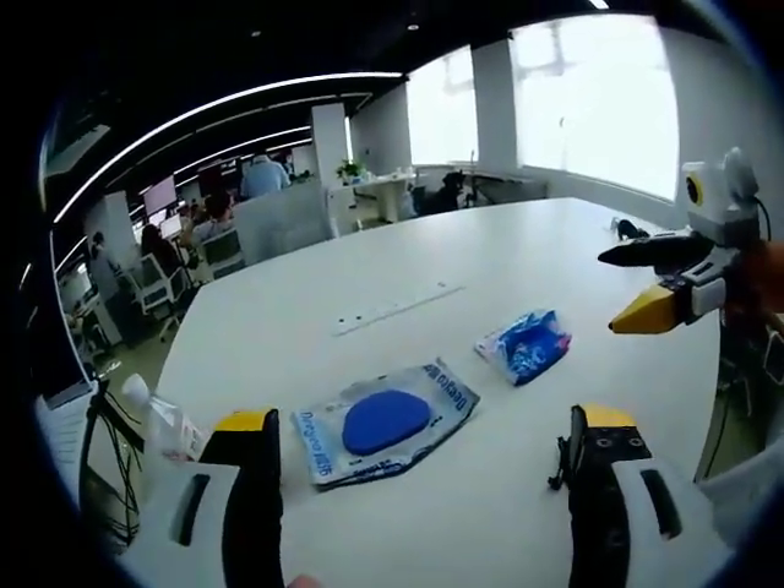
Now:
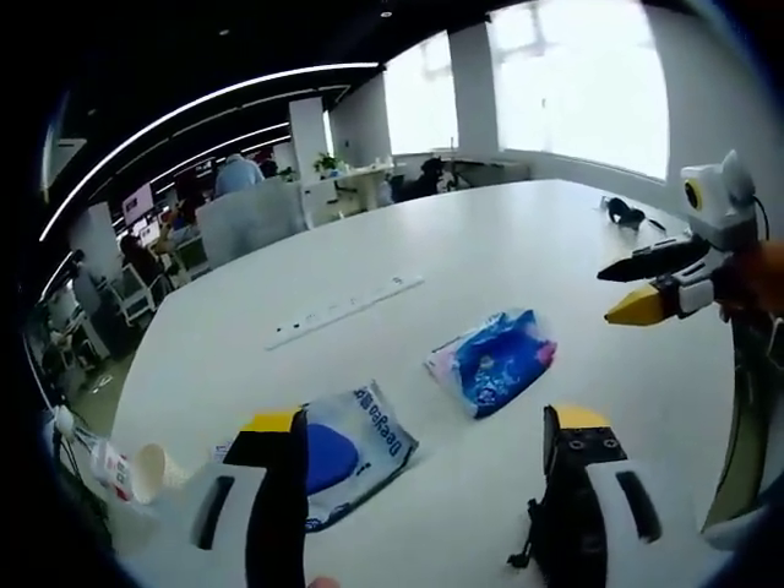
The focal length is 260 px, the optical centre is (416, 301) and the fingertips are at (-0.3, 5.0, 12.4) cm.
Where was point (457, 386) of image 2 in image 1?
[503, 362]
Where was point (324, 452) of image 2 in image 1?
[401, 412]
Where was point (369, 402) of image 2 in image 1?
[437, 373]
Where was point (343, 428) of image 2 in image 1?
[417, 392]
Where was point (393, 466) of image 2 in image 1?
[461, 417]
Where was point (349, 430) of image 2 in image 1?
[423, 394]
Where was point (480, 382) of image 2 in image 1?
[518, 361]
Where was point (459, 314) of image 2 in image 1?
[497, 313]
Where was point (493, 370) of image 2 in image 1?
[526, 352]
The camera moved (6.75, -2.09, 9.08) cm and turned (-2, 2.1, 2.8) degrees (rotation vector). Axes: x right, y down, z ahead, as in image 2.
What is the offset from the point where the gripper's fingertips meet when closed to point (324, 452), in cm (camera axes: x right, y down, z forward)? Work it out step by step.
Same point in image 1: (401, 412)
Lens distortion: too large to triangulate
Estimated depth ≈ 20.4 cm
Right of the camera ≈ -8.8 cm
Down from the camera ≈ 14.2 cm
Offset = (right, down, depth) − fingertips = (-8.8, 14.2, 20.4) − (-0.3, 5.0, 12.4) = (-8.5, 9.2, 8.0) cm
Between the fingers? no
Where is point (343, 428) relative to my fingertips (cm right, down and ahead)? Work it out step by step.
Same point in image 1: (417, 392)
Lens distortion: too large to triangulate
Estimated depth ≈ 23.1 cm
Right of the camera ≈ -7.3 cm
Down from the camera ≈ 12.7 cm
Offset = (right, down, depth) − fingertips = (-7.3, 12.7, 23.1) − (-0.3, 5.0, 12.4) = (-7.0, 7.7, 10.7) cm
Between the fingers? no
